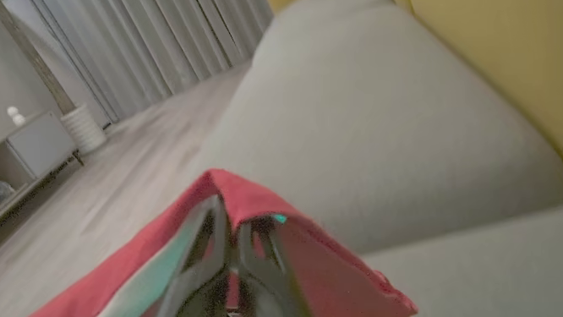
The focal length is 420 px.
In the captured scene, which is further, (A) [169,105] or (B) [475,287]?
(A) [169,105]

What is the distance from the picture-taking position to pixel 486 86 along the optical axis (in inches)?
25.73

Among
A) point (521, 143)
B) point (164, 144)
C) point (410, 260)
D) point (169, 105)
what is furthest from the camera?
point (169, 105)

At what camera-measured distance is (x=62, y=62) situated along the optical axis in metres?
3.791

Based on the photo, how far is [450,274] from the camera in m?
0.331

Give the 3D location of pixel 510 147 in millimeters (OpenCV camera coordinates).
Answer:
(258, -12, 507)

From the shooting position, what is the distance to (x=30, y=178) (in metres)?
2.585

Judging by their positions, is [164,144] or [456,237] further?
[164,144]

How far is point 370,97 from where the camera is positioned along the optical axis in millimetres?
727

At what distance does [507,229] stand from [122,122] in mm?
4098

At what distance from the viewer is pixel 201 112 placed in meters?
2.824

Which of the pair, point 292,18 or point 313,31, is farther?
point 292,18

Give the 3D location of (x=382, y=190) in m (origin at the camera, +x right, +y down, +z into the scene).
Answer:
(0.119, 0.039, 0.518)

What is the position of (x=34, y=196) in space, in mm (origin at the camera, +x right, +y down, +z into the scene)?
(-1887, 289, 2974)

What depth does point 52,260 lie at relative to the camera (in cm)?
171.7

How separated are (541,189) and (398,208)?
0.151 meters

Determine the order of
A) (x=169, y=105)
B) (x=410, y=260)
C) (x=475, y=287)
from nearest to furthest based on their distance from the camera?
(x=475, y=287)
(x=410, y=260)
(x=169, y=105)

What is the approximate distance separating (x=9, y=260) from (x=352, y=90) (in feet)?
6.654

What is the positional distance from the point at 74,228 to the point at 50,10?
105.72 inches

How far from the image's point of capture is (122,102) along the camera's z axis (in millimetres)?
4020

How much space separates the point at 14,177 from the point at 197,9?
2.032 meters

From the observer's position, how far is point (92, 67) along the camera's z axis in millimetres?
3880

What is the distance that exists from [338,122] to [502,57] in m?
0.244
